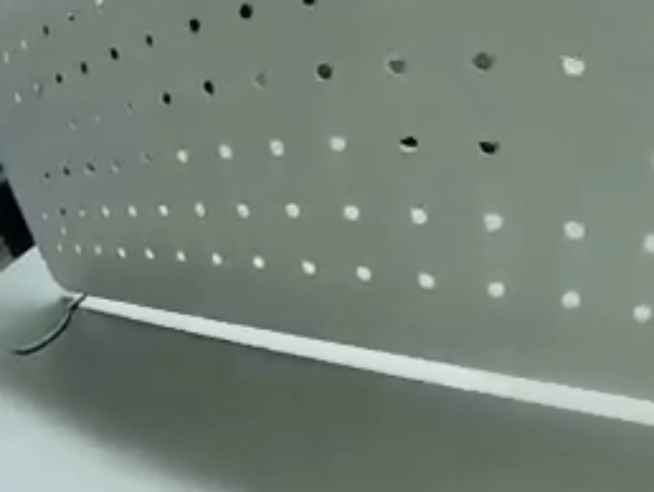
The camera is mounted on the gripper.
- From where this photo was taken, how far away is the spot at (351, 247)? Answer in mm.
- roughly 201 millimeters
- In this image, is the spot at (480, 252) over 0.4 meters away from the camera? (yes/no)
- no
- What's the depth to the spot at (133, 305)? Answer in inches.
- roughly 13.2 inches
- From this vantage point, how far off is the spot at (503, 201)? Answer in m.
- roughly 0.159 meters
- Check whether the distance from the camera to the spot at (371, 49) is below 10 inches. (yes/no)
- yes
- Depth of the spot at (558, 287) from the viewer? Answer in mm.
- roughly 162 millimeters
